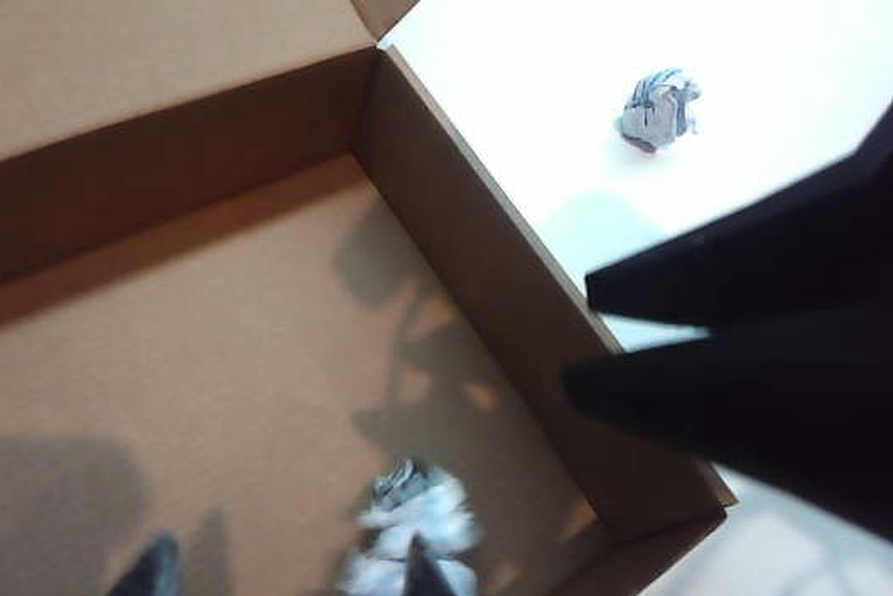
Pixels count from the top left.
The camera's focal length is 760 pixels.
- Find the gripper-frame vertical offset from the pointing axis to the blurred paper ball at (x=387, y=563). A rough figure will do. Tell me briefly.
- It's 12 cm down in the gripper's frame.
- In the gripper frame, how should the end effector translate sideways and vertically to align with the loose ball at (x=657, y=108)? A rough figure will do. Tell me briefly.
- The gripper should go 14 cm right and 3 cm down.
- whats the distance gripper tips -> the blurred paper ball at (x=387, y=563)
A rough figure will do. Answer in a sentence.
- The blurred paper ball at (x=387, y=563) is located 16 cm from the end effector's fingertips.
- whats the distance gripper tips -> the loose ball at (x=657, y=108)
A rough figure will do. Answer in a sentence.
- The loose ball at (x=657, y=108) is located 30 cm from the end effector's fingertips.
